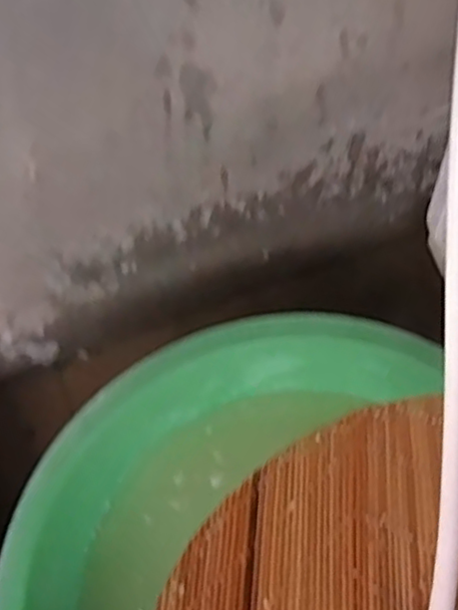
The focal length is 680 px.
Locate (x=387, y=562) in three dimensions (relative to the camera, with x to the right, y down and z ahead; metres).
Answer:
(0.125, 0.204, 0.503)

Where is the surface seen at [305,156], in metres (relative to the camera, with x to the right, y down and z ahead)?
(0.104, -0.182, 0.919)

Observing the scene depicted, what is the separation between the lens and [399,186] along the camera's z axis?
3.583 feet

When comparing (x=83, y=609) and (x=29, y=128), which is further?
(x=83, y=609)

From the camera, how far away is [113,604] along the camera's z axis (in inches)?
35.37

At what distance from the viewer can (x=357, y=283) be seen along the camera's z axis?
3.906ft

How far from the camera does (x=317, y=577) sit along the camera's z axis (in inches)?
20.71

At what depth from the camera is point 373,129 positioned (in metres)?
0.914

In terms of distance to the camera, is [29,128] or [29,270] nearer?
[29,128]

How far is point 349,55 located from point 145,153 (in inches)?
9.76

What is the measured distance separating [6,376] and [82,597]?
39.8 cm

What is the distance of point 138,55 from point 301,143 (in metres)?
0.256

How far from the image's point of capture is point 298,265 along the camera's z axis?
1.144m

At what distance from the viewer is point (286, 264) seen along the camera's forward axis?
1131 mm

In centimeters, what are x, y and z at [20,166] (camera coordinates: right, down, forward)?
(-21.1, -13.5, 79.3)

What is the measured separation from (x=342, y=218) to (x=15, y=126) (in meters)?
0.514

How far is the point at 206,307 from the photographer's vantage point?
1.146m

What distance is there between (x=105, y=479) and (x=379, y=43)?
2.105 feet

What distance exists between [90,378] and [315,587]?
730mm

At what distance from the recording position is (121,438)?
3.163ft
